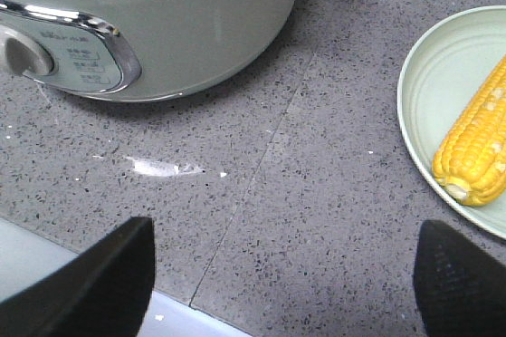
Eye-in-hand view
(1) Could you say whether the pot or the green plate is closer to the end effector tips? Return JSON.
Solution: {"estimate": "pot"}
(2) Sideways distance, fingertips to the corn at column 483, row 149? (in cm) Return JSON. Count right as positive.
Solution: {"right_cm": 12.1}
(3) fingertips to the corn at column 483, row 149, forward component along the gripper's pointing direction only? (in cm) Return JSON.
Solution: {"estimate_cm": 16.0}
